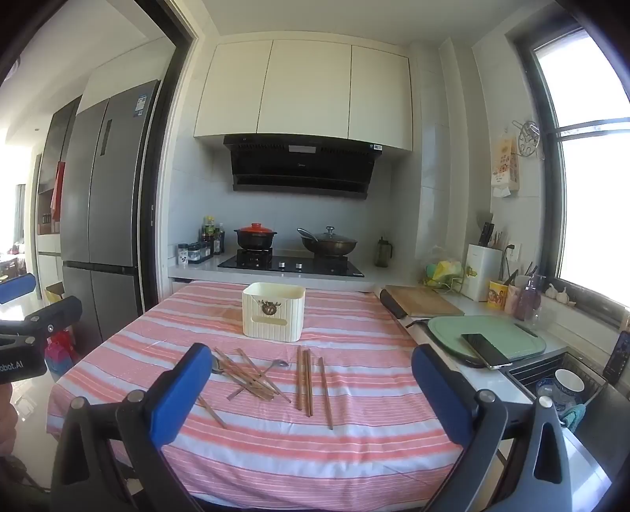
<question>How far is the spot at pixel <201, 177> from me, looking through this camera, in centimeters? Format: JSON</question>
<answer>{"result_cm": 134.4}</answer>
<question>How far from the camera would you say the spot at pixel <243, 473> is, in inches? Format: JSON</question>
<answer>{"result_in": 9.4}</answer>
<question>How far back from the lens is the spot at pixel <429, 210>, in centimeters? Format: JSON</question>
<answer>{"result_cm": 113.8}</answer>
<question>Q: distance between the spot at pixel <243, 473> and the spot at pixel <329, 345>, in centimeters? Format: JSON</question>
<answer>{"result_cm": 42.6}</answer>
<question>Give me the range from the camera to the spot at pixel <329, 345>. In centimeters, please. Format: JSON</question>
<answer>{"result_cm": 63.1}</answer>
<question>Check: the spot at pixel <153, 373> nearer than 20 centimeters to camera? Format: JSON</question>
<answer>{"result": false}</answer>
